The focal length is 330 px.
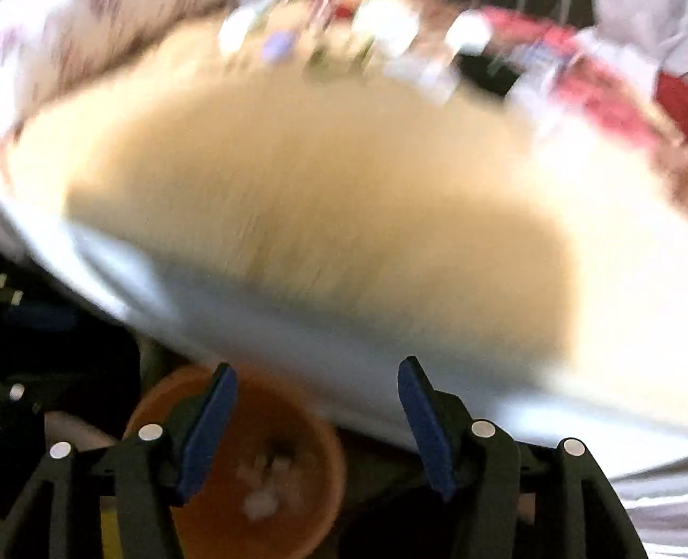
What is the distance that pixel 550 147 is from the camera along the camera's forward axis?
0.519 ft

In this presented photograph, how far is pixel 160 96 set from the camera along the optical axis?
7.62 inches

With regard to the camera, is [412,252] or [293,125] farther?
[293,125]

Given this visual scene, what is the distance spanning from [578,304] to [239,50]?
15.60 inches

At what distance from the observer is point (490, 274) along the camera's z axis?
0.108m

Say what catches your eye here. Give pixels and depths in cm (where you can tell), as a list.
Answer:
- floral pillow (101, 22)
- tan blanket (315, 172): 12.7 cm

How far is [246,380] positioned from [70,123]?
321 millimetres

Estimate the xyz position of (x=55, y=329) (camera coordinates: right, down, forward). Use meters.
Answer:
(-0.192, 0.033, 0.156)

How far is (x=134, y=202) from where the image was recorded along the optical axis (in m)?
0.151

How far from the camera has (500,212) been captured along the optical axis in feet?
0.372

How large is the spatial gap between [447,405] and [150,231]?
163 mm

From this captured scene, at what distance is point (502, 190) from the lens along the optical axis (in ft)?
0.394

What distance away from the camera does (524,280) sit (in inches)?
4.15

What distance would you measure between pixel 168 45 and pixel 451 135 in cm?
46.2

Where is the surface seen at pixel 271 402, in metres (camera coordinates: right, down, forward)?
(-0.118, 0.203, 0.507)

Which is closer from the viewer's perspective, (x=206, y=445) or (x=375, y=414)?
(x=206, y=445)

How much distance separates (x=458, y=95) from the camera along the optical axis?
228 millimetres

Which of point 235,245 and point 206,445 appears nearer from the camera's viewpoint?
point 206,445
